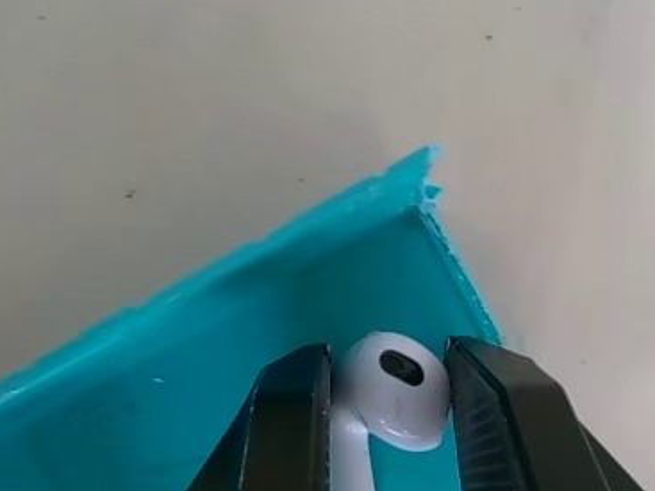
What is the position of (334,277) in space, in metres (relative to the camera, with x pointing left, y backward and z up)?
(-0.001, -0.110, -0.005)

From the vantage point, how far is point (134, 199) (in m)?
0.110

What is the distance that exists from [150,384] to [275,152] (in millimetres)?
40

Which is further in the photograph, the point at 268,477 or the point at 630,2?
the point at 630,2

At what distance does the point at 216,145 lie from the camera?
0.112 metres

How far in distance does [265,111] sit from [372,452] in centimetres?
5.6

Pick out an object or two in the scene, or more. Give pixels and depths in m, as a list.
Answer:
- earbuds (389,397): 0.093 m
- teal tray (134,413): 0.103 m

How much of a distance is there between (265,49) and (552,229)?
0.179ft

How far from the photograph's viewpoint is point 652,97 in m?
0.115

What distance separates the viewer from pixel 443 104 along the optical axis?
0.115 meters

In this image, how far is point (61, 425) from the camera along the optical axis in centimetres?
10.1

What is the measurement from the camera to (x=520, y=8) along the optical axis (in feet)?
0.385

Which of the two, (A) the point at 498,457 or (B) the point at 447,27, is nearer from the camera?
(A) the point at 498,457

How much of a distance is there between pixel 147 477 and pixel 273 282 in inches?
1.35

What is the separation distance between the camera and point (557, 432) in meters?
0.068

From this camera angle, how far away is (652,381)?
4.35 inches

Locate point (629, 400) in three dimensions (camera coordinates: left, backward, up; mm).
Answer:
(-49, -110, -25)
